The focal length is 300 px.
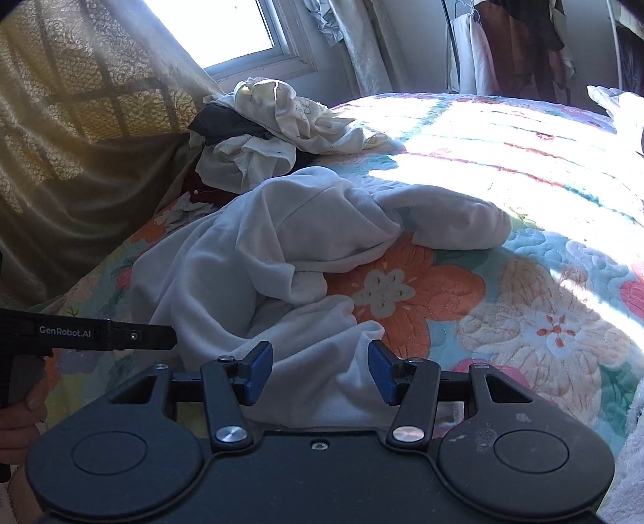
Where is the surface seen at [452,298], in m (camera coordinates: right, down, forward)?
(0.126, 0.016, 0.264)

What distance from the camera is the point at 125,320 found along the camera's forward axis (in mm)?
387

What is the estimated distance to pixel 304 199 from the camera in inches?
10.63

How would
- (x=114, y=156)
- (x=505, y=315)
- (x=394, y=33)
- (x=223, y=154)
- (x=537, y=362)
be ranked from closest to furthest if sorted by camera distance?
(x=537, y=362) → (x=505, y=315) → (x=223, y=154) → (x=114, y=156) → (x=394, y=33)

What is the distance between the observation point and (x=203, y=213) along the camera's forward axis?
576 millimetres

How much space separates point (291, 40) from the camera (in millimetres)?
1175

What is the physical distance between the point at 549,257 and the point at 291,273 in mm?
267

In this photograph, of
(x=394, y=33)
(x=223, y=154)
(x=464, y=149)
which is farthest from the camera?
(x=394, y=33)

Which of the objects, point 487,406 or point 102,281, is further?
point 102,281

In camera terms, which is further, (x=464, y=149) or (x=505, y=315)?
(x=464, y=149)

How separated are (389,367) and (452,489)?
0.06 m

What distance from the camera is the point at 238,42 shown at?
107.0 centimetres

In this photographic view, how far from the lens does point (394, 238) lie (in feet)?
1.04

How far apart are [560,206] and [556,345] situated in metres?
0.22

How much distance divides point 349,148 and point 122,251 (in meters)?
0.56

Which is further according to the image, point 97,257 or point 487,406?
point 97,257

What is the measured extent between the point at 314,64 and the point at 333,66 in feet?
0.43

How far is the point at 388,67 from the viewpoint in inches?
50.10

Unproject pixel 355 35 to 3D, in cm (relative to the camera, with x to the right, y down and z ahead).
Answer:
(17.6, -119.1, 109.7)

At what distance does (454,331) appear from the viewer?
0.780ft

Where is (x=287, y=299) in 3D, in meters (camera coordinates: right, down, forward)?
(-0.026, 0.016, 0.256)

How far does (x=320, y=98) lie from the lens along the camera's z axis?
1.40m

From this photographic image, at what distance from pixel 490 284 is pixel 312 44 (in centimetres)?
161.7
